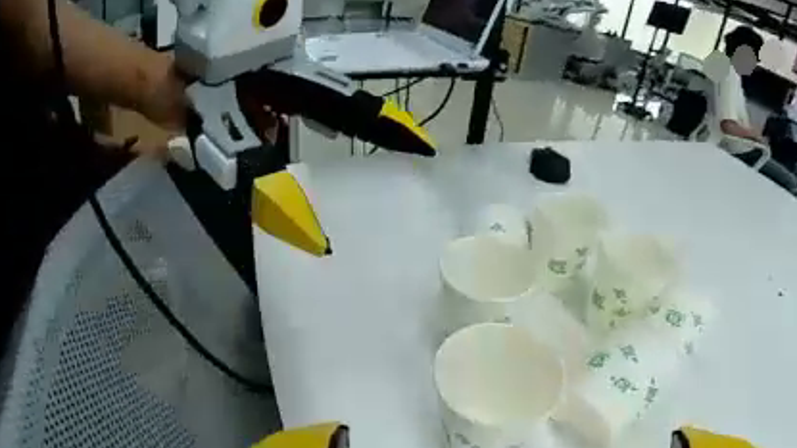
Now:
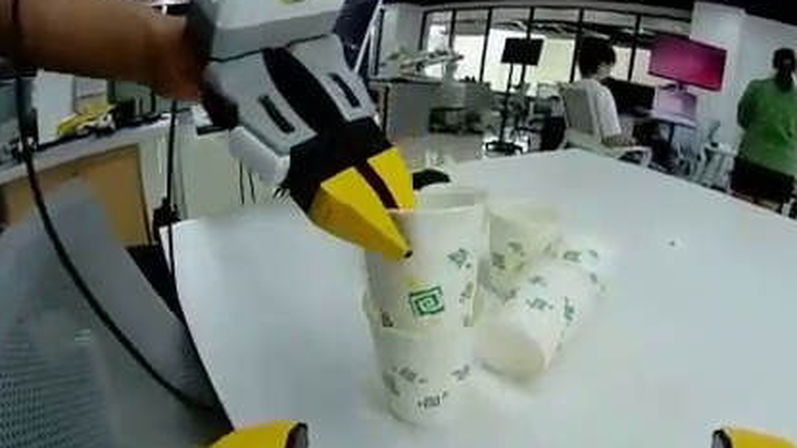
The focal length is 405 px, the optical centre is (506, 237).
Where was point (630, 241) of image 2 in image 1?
[740, 281]
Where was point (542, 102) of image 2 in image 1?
[681, 73]
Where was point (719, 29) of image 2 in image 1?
out of view
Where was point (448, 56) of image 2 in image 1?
[592, 7]
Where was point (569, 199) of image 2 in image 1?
[689, 209]
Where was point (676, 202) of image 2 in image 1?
[791, 234]
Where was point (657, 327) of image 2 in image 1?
[735, 404]
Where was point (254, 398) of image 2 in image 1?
[309, 401]
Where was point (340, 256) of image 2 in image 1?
[434, 241]
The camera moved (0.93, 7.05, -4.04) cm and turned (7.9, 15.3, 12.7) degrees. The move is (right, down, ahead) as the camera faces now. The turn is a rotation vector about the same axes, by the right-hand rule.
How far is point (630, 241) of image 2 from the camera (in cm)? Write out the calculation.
Same point in image 1: (740, 281)
Lens distortion: too large to triangulate
Depth ≈ 60.2 cm
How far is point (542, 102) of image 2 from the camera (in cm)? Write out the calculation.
Same point in image 1: (681, 73)
Lens distortion: too large to triangulate
Depth ≈ 497.4 cm
